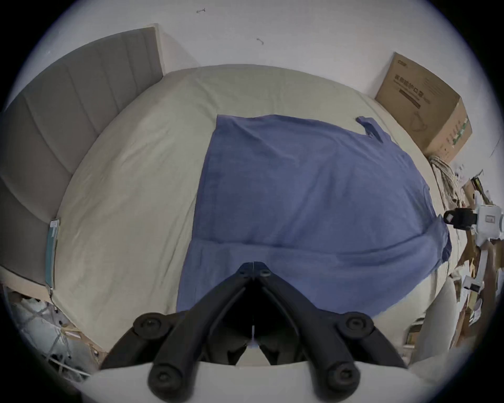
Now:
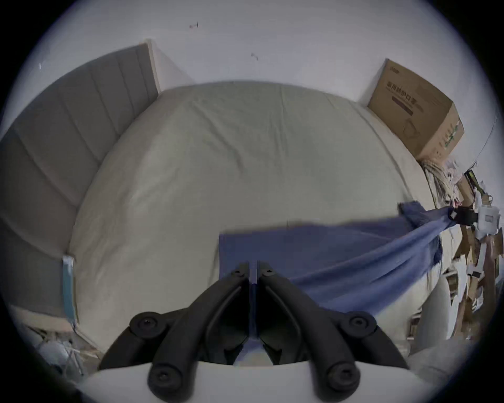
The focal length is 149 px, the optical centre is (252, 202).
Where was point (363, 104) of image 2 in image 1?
[370, 95]
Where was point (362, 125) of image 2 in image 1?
[368, 111]
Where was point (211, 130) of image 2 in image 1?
[208, 98]
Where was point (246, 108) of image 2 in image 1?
[247, 83]
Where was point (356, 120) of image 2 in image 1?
[362, 106]
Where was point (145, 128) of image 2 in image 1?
[144, 101]
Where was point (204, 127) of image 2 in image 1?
[202, 97]
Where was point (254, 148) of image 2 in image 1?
[249, 113]
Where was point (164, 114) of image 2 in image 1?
[164, 89]
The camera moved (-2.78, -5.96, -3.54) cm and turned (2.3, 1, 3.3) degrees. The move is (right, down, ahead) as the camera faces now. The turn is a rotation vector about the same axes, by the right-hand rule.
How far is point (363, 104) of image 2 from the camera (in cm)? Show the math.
Match in image 1: (370, 95)
Lens distortion: too large to triangulate
Depth: about 78.5 cm
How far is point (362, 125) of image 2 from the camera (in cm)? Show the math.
Match in image 1: (368, 111)
Lens distortion: too large to triangulate
Depth: about 52.6 cm
